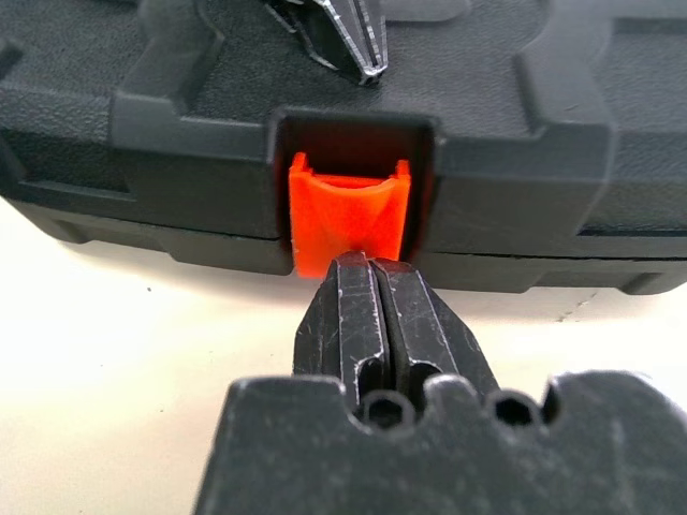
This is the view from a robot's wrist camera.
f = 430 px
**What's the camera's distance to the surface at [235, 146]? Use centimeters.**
8.9cm

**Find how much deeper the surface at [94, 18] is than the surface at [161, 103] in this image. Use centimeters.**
2.2cm

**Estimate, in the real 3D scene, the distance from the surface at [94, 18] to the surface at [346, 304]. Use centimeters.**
10.5cm

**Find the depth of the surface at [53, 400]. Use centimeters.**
12.1cm

